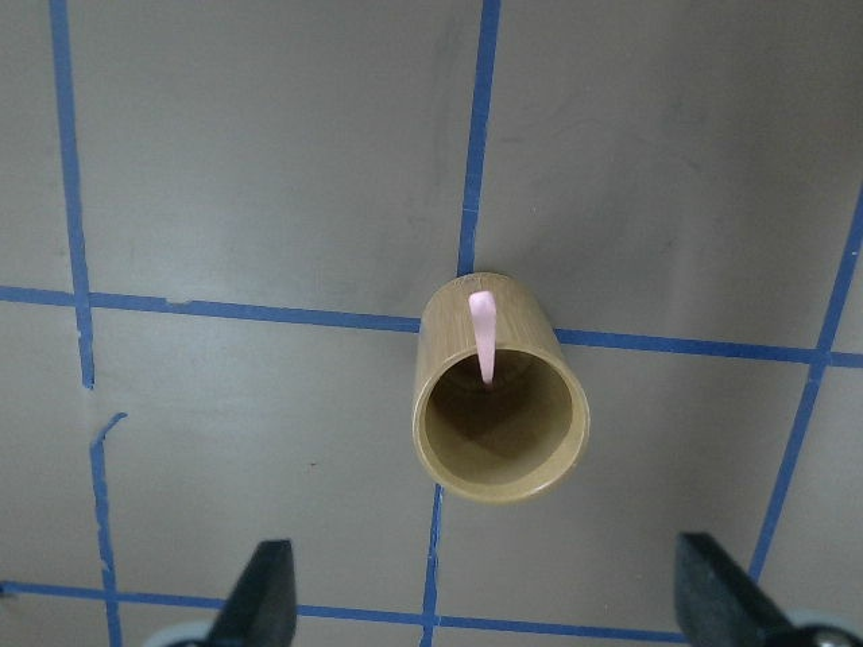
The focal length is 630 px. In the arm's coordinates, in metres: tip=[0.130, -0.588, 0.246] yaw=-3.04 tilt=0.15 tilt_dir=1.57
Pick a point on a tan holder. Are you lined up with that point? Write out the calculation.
Tan holder: pixel (495, 445)
Where the gripper would land: (458, 311)
Error right in the picture ≈ 0.018 m
Error up in the picture ≈ -0.054 m
Picture right, in the arm's axes = (cos(yaw), sin(yaw)) = (cos(-3.04), sin(-3.04)) = (-0.995, -0.101)
Picture up, in the arm's axes = (-sin(yaw), cos(yaw)) = (0.101, -0.995)
Move = error right × picture right + error up × picture up = 0.018 × (-0.995, -0.101) + (-0.054) × (0.101, -0.995) = (-0.023, 0.052) m
Goal = tip + move = (0.130, -0.588) + (-0.023, 0.052) = (0.107, -0.536) m
Distance to move = √((-0.023)² + 0.052²) = 0.057 m
Lined up (within 0.02 m)? 0.057 ≥ 0.02, so no
